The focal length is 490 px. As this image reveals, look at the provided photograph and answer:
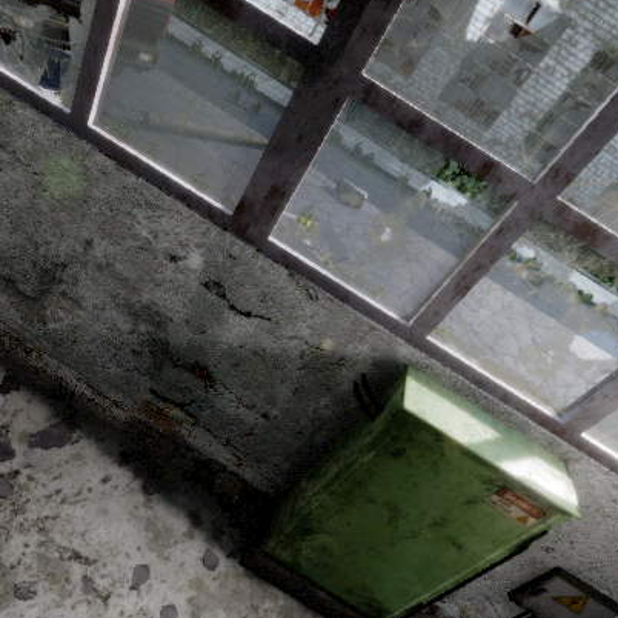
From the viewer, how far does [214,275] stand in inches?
143

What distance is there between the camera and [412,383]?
3.44 meters

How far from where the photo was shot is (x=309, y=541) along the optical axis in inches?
162

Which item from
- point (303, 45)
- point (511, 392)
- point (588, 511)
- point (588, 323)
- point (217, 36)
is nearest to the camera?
point (303, 45)

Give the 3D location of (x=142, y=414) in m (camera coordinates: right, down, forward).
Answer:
(-1.59, 1.00, 4.55)

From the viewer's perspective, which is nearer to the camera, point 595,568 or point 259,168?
point 259,168

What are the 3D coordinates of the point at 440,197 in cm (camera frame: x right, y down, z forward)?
(466, -402, 1816)

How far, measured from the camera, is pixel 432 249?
13673mm

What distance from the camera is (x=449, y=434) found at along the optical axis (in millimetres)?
3229

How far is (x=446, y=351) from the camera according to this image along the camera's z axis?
11.6ft

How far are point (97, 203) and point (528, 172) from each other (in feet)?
82.8

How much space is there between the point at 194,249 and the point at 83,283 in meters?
1.12

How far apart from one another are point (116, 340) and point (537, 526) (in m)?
3.50

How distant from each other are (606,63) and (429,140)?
1673 inches

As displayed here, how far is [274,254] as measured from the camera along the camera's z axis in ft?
11.4

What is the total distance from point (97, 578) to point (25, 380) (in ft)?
6.63

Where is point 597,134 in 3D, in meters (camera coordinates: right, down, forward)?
(1.50, -0.92, 2.72)

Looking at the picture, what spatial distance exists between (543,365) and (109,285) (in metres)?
10.5

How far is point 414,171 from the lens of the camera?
62.7ft

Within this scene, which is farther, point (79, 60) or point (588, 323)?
point (588, 323)

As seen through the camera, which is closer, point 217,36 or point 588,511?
point 588,511

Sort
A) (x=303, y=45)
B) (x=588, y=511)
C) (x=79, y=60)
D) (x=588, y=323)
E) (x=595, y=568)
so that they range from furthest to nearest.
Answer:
(x=588, y=323), (x=79, y=60), (x=595, y=568), (x=588, y=511), (x=303, y=45)

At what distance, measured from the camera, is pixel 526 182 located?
2900mm
